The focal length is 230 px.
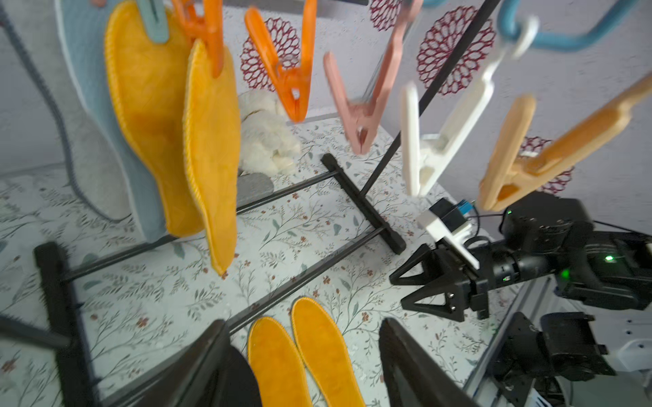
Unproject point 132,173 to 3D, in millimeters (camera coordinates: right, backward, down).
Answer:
(-155, -198, -23)

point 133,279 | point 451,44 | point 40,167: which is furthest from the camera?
point 451,44

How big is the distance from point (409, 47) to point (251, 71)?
0.568 metres

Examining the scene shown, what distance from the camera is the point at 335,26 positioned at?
0.643 meters

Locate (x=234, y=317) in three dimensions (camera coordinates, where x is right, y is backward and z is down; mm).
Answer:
(-123, -373, 178)

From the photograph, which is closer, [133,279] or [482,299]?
[482,299]

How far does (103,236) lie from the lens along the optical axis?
1.295ft

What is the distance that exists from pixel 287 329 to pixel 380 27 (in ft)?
2.827

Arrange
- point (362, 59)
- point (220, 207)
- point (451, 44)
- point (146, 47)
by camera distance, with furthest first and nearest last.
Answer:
point (362, 59), point (451, 44), point (220, 207), point (146, 47)

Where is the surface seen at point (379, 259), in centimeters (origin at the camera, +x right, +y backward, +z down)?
(15.7, -52.0, 12.5)

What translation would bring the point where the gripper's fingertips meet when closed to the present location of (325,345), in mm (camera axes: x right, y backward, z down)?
(25, -286, 176)

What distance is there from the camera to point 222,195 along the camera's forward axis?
221mm

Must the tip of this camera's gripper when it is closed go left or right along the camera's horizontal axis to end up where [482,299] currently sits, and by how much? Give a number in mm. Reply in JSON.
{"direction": "right", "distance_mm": 219}

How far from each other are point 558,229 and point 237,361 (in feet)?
1.193

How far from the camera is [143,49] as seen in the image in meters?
0.151

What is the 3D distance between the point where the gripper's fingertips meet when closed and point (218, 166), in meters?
0.160

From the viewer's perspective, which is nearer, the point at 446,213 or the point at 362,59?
the point at 446,213

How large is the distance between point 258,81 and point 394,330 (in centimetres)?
65.8

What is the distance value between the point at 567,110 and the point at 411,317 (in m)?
0.600

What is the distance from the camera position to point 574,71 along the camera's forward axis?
0.522 meters

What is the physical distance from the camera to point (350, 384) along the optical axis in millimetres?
361

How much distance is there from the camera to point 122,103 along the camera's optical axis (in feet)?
0.509

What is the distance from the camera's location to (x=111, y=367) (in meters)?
0.303

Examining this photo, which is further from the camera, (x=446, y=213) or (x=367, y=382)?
(x=367, y=382)

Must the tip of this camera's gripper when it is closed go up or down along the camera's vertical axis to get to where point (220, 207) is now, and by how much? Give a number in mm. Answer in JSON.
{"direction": "up", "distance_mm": 45}

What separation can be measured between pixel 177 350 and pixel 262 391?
13.5cm

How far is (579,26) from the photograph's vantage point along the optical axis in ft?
1.640
